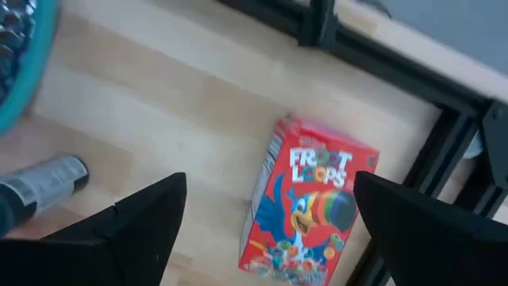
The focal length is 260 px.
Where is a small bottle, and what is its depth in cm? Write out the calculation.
Location: (43, 183)
Endpoints: (24, 169), (47, 209)
Size in the image = √((47 − 24)² + (209 − 169)²) = 46 px
Physical size ≈ 3.2 cm
Distance from the camera = focal length × physical size / size in the image = 260 × 3.2 / 46 = 18.1 cm
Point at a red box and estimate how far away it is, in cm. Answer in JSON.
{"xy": [304, 210], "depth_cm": 19.1}
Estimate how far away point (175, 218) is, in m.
0.09
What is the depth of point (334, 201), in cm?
19.1
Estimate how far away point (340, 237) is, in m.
0.20
